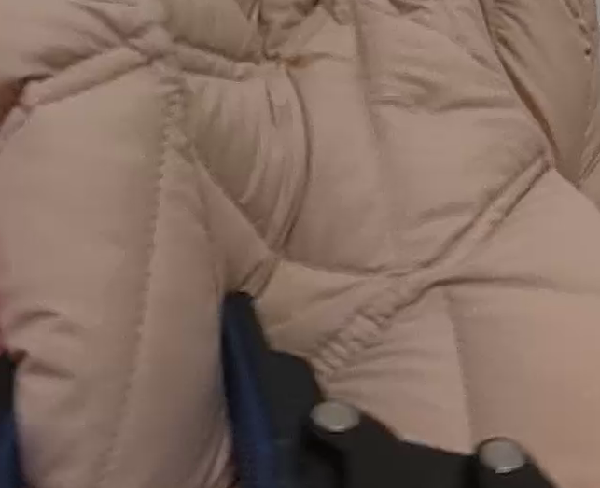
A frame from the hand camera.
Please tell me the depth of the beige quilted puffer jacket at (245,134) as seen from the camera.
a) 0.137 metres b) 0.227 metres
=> a) 0.137 metres
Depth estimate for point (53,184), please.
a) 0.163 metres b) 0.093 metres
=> b) 0.093 metres
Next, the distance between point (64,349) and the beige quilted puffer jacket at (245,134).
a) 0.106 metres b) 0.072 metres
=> b) 0.072 metres
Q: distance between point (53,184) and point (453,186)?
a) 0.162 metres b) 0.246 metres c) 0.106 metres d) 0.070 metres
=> c) 0.106 metres
